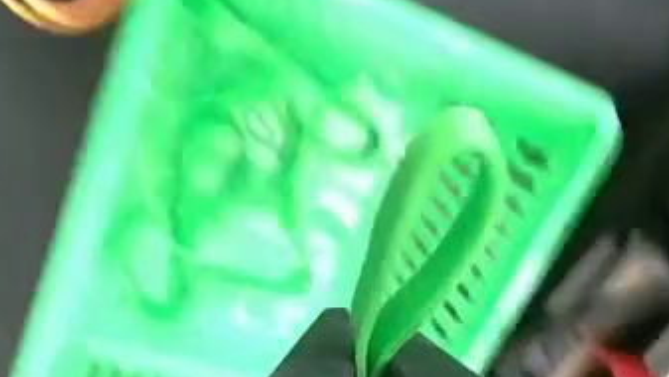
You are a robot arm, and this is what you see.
Find the distance between the surface at x=72, y=338 and the camera. approximately 7.9 in
Could you estimate how much farther the surface at x=259, y=358 is from the camera than the surface at x=8, y=116? approximately 1.6 in
Any idea how far the surface at x=8, y=116 is from the surface at x=261, y=66? approximately 2.9 in
How do the surface at x=398, y=8 and the surface at x=300, y=58 compare, which is closer to the camera? the surface at x=398, y=8
From this vantage point, how far off is the surface at x=272, y=0? approximately 5.9 in
